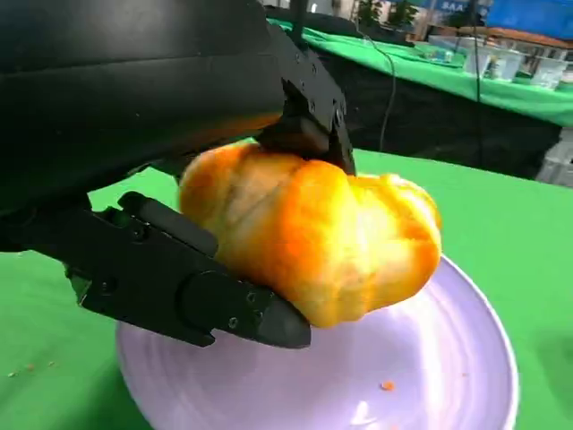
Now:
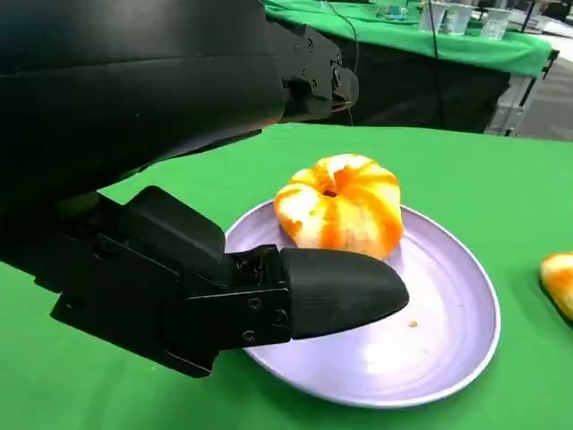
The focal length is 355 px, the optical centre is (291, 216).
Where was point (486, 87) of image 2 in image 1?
[532, 139]
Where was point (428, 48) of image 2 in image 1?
[470, 91]
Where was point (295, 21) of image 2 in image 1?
[332, 50]
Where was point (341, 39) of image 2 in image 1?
[379, 73]
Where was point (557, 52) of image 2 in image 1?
out of view
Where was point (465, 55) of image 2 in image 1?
[511, 102]
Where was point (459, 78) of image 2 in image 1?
[503, 126]
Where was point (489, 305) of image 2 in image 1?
[504, 378]
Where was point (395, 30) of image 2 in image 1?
[436, 69]
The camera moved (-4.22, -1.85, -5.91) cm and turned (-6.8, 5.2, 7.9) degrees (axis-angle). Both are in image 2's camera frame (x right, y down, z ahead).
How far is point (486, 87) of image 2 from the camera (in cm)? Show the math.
In image 1: (532, 139)
Lens distortion: small
Corrected for the turn = (532, 139) rotated by (6.8, -5.2, -7.9) degrees = (480, 69)
Parallax in y = 69 - 87 = -18 px
Pixels from centre = 69 - 216 = -147 px
Depth = (focal length · move down - pixels from centre · move ahead) / parallax = (355 · (-1.85) - (-147) · (-5.91)) / (-18) = (-656.75 - 868.77) / (-18) = -1525.52 / (-18) = 84.8 cm
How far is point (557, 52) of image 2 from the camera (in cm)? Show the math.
In image 1: out of view, so can't triangulate
Depth by eye ≈ 81.6 cm
